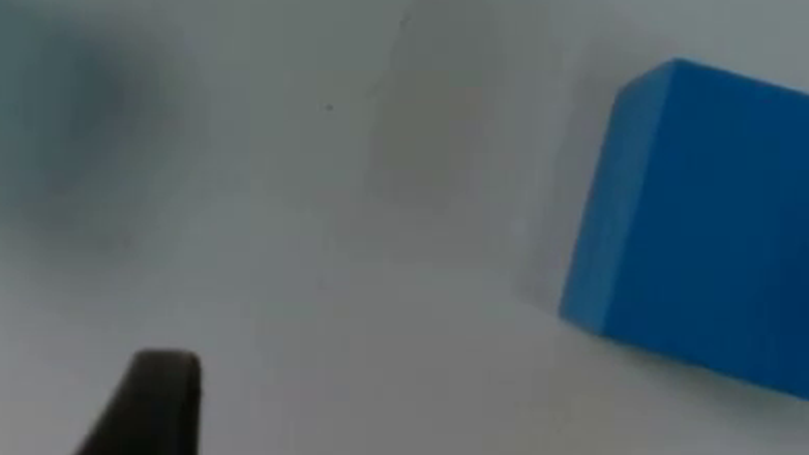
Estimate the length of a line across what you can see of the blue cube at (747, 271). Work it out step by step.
Actual size ≈ 5.1 cm
Endpoints: (719, 372), (799, 92)
Size in pixels = √((799 - 719)² + (372 - 92)²) = 291 px
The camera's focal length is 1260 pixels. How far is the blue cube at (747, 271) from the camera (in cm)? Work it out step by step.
Distance from the camera = focal length · actual size / size in pixels = 1260 · 5.1 / 291 = 22.1 cm
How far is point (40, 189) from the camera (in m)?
0.283
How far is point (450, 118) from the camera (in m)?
0.276
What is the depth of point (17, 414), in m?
0.277
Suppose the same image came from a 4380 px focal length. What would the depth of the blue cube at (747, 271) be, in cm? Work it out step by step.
Distance from the camera = focal length · actual size / size in pixels = 4380 · 5.1 / 291 = 76.8 cm
